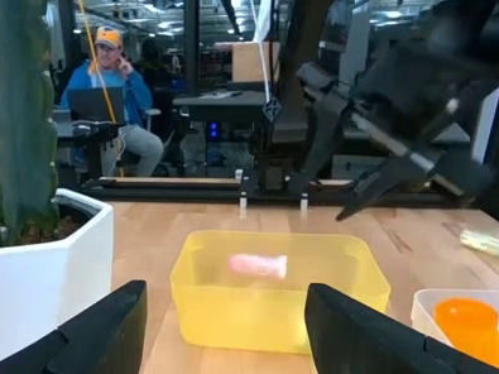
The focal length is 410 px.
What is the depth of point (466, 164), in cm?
32.0
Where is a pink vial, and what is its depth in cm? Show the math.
Location: (257, 264)
Opposite edges: (227, 265), (285, 267)
Size in the image = √((285 - 227)² + (267 - 265)²) = 58 px
Real size ≈ 6.6 cm
Distance from the camera = focal length × real size / size in the image = 410 × 6.6 / 58 = 46.7 cm
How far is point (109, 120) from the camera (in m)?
2.417
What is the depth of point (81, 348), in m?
0.069
